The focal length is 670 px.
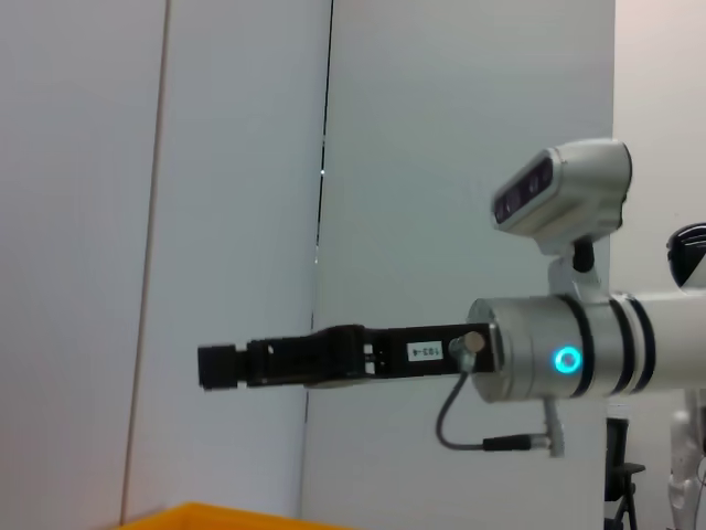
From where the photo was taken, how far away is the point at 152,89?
1.965 feet

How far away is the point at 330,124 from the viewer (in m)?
0.996

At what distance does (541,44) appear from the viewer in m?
0.908

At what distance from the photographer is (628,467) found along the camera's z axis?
95.19 inches

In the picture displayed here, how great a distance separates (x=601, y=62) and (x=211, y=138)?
0.524m

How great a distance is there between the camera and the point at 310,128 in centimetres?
94.7

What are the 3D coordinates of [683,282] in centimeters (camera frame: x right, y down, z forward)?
(100.9, 4.2, 202.8)

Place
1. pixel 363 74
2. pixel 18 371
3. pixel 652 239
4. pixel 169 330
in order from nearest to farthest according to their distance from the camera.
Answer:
1. pixel 18 371
2. pixel 169 330
3. pixel 363 74
4. pixel 652 239

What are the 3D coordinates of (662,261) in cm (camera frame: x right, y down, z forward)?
(121.6, -2.6, 260.5)

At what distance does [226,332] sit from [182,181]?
0.188 meters

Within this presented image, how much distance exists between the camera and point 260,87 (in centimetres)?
79.7

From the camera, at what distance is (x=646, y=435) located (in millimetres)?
2583

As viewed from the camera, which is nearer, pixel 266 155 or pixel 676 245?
pixel 266 155

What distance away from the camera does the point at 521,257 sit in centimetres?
89.4

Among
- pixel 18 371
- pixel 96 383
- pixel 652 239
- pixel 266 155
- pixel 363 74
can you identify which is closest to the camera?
pixel 18 371

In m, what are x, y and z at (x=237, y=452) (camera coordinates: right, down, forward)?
(-0.127, 0.216, 0.792)

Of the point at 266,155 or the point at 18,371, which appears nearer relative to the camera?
the point at 18,371

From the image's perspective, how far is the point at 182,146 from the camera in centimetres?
64.5

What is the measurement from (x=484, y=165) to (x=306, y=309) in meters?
0.321

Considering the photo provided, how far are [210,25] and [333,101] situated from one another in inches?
13.16

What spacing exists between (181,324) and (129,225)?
0.417ft

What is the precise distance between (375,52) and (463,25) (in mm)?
130

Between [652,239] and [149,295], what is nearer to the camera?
[149,295]
